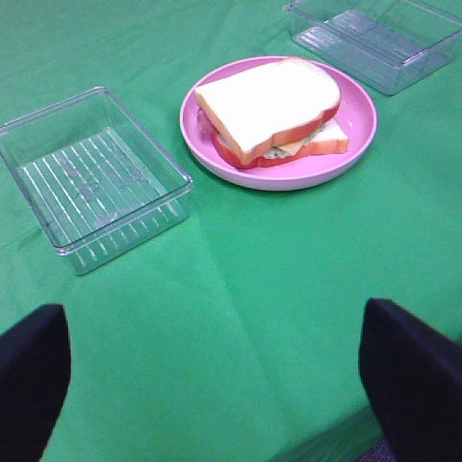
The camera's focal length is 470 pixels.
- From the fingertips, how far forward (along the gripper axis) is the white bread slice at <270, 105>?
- 0.390 metres.
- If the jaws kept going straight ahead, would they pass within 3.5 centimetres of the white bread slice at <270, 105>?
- No.
